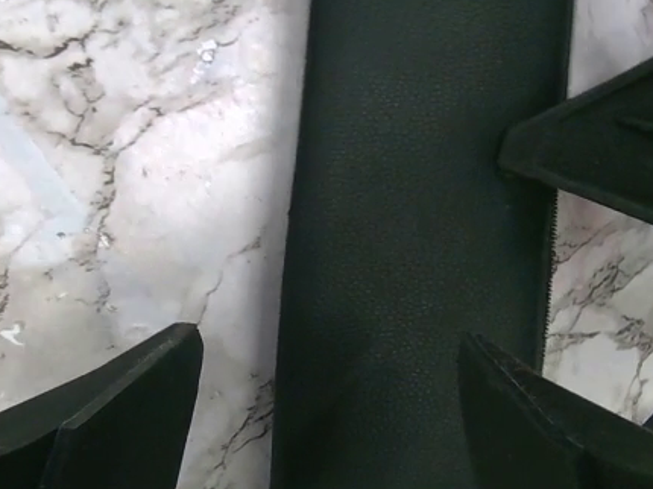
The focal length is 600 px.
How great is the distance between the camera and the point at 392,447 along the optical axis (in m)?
0.180

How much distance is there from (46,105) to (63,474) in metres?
0.126

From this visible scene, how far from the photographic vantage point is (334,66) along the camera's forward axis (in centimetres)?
18.9

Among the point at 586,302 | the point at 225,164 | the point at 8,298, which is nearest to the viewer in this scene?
the point at 8,298

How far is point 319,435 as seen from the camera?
176mm

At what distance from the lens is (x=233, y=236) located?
0.189 metres

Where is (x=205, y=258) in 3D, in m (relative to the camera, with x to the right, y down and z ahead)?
(-0.037, 0.005, 0.186)

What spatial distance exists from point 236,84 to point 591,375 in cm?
17.9

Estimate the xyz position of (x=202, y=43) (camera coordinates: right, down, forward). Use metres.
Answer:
(-0.039, -0.063, 0.190)

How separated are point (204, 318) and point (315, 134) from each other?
6.6 centimetres

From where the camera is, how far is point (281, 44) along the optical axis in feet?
0.654

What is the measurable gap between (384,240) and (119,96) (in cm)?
9.1

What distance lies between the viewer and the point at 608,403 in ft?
0.787

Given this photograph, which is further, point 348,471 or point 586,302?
point 586,302

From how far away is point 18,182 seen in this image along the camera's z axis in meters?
0.169

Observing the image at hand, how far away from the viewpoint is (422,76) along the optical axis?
0.193 metres

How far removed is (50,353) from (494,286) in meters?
0.137

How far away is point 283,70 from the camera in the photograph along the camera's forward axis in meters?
0.199

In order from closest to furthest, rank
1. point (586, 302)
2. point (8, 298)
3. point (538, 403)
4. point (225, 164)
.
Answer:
point (538, 403) < point (8, 298) < point (225, 164) < point (586, 302)

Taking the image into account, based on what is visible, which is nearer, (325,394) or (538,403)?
(538,403)

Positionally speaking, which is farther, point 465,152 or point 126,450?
point 465,152

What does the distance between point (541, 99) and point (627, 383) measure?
5.04 inches

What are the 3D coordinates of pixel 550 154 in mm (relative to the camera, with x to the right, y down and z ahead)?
(69, -28, 182)
